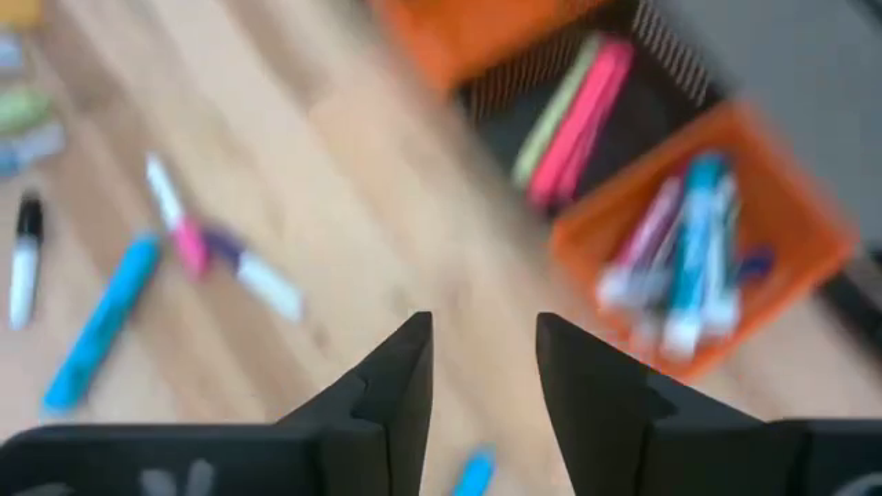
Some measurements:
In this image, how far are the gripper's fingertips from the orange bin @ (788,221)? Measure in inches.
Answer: 11 in.
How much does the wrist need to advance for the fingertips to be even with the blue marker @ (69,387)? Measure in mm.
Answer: 132 mm.
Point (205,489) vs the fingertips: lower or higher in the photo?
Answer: Lower.
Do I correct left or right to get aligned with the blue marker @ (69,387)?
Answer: Left.
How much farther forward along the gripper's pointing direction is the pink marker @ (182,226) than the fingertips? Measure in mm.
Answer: 190 mm.
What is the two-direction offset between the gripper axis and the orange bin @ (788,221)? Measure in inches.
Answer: Right 8 in / down 1 in.
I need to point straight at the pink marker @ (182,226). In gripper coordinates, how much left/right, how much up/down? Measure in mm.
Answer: Left 186 mm / down 35 mm.
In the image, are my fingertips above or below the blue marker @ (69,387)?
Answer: Above.
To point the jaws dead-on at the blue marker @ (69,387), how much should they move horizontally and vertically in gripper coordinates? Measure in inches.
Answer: Left 10 in / down 5 in.
